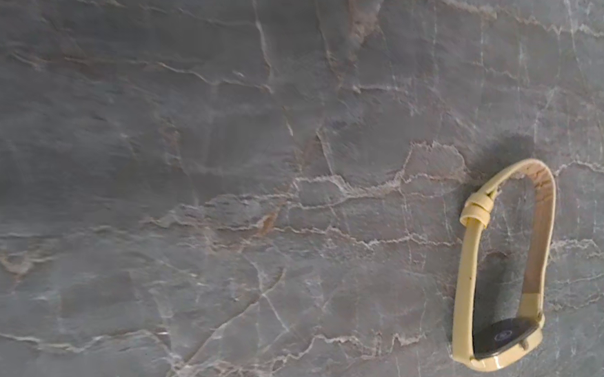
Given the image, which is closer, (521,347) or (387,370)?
(521,347)

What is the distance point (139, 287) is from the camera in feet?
0.55

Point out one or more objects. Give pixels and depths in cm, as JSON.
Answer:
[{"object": "dial", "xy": [501, 338], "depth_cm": 18.1}, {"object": "worktop", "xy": [122, 116], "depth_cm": 16.9}, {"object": "beige-strapped watch", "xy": [540, 230], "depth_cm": 19.5}]

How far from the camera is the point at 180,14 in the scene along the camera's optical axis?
17.4cm

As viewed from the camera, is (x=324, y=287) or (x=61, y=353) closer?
(x=61, y=353)

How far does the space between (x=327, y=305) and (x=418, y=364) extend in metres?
0.05

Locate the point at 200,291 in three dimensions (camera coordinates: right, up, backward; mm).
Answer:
(-32, -34, -173)

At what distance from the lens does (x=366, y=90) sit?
0.19m

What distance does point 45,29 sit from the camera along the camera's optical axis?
16.5 centimetres

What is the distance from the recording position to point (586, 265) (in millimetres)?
222

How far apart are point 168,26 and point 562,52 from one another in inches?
7.14

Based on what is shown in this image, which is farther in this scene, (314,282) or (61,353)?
(314,282)

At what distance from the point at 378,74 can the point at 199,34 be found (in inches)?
2.59

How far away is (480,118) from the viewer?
0.21 metres

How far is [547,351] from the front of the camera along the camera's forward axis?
21.3 cm

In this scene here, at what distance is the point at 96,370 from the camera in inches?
6.47

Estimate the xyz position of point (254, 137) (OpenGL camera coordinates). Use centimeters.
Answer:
(-1.5, 1.7, -17.9)

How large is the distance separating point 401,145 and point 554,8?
0.11 metres
